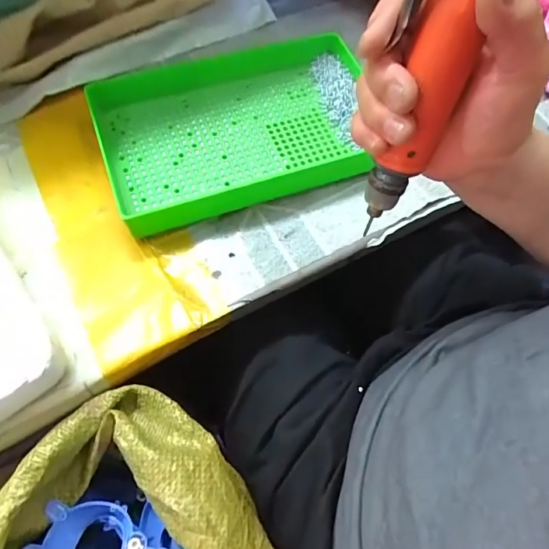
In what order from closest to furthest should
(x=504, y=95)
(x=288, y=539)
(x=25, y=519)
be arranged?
(x=504, y=95), (x=25, y=519), (x=288, y=539)

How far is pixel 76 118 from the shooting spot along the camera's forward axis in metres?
0.394

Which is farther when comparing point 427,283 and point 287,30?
point 287,30

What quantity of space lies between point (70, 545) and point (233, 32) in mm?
477

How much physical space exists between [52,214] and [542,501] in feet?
1.232

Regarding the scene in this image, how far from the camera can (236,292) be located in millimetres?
341

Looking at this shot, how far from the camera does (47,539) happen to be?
0.302 m

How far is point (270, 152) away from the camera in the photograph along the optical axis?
392 millimetres

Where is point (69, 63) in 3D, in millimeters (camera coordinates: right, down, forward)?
(-192, -197, 417)

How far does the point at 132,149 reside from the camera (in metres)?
0.386

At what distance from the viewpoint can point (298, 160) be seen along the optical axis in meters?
0.388

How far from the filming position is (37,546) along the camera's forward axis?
0.298m

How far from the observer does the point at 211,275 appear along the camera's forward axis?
13.66 inches

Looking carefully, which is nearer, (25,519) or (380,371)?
(25,519)

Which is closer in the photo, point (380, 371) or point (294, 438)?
point (294, 438)

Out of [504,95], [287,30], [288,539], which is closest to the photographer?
[504,95]

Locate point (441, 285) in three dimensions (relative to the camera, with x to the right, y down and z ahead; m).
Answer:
(0.159, 0.011, 0.423)

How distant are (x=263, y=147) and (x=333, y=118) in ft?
0.238

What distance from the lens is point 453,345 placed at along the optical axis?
1.130 ft

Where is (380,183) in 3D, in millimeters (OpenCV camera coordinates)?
(65, -56, 272)

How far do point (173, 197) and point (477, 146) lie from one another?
0.231 meters

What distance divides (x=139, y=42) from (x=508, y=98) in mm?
358

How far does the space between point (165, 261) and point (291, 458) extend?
0.612 feet
